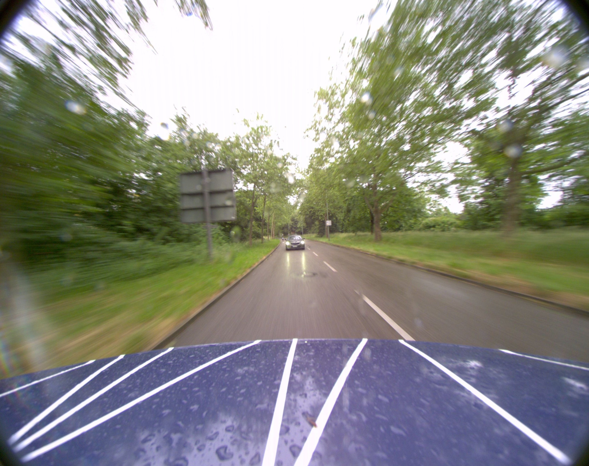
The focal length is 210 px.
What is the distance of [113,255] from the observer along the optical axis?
7531 mm

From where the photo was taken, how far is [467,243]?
12225 millimetres

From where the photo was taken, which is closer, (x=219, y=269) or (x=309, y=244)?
(x=219, y=269)

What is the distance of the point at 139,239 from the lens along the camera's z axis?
11.1 metres

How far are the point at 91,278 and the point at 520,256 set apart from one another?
47.5 ft

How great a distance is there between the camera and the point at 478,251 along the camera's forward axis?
30.8 ft

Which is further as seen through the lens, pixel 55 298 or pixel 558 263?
pixel 558 263

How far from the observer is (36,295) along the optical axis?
478 cm

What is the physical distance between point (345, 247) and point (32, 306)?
18983 millimetres

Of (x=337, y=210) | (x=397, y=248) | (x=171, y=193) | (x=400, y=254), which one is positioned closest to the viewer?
(x=400, y=254)

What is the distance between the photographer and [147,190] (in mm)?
12734

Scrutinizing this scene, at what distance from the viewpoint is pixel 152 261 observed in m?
8.77

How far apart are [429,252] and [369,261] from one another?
11.3ft

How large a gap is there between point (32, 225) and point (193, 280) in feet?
16.7

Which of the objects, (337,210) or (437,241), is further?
(337,210)

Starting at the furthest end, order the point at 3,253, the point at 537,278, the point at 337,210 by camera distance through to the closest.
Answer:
the point at 337,210
the point at 537,278
the point at 3,253

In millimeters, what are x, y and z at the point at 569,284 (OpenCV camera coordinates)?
(6656, 1183, 5029)

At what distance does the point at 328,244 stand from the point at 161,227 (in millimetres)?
20931

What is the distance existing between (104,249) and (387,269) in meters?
12.0

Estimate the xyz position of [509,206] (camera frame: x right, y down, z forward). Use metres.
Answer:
(9.75, -1.30, 9.44)

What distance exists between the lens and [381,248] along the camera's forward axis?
16321 millimetres

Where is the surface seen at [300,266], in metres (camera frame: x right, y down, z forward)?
(0.27, 1.61, 10.74)

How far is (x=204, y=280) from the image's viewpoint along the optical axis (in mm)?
6810
